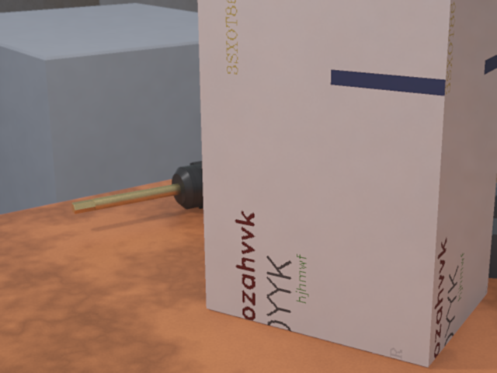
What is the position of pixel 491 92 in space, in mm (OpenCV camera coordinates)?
(83, -32, 291)

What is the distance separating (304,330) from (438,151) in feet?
0.275

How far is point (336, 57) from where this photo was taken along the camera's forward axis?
0.863ft

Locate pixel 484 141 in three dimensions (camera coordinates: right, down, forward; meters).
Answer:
(0.081, -0.016, 0.292)

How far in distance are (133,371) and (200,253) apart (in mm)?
102

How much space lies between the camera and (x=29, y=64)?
4.289 ft

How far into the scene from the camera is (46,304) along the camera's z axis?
0.325 m

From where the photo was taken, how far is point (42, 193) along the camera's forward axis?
4.476ft

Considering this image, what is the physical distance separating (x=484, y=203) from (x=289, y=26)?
9.8 cm

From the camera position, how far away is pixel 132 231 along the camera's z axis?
1.309 ft

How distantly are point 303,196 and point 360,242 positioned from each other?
2.5 centimetres

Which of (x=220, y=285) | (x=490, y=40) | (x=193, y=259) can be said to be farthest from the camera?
(x=193, y=259)

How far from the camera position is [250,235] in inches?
11.76

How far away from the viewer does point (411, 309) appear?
273 mm

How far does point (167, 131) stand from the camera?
140.5 cm

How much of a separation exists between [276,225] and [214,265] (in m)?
0.033

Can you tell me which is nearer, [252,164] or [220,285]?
[252,164]

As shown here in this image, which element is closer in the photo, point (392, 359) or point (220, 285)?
point (392, 359)

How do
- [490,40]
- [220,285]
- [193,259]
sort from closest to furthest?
[490,40]
[220,285]
[193,259]

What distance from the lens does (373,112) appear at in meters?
0.261

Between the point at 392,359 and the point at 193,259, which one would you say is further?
the point at 193,259

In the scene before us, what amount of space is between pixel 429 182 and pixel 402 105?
25mm

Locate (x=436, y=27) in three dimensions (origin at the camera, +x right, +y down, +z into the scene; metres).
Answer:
(0.054, -0.046, 0.244)
